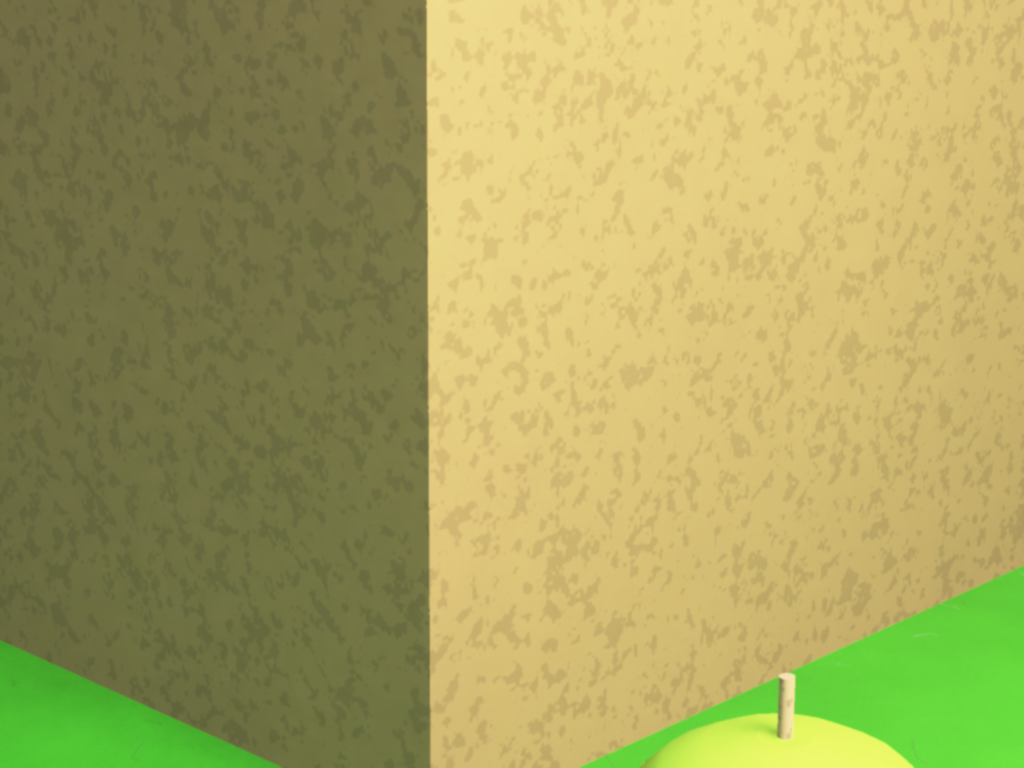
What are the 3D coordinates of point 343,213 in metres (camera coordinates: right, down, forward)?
(-0.031, -0.031, 0.473)

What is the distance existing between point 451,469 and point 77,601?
12.2cm

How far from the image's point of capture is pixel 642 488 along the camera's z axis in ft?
1.697

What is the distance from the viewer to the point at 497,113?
1.525 ft

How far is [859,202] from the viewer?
0.552 metres

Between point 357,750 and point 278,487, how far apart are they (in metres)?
0.054

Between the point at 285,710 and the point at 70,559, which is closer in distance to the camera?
the point at 285,710

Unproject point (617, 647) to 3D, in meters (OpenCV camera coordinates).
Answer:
(0.021, 0.053, 0.522)

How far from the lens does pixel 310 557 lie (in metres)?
0.500

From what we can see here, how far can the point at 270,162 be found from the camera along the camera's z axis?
0.484m

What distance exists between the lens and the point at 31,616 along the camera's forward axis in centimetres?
57.3

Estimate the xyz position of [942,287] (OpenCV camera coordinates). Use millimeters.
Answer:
(97, -22, 582)

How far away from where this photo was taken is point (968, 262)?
0.588 metres

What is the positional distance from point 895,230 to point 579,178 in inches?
4.21

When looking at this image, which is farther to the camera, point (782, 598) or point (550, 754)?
point (782, 598)

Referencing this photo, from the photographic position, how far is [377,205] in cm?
46.6

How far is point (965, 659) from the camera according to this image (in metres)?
0.576

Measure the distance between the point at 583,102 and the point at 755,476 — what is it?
10.3cm

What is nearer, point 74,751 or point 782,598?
point 74,751

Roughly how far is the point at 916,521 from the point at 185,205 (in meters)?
0.193
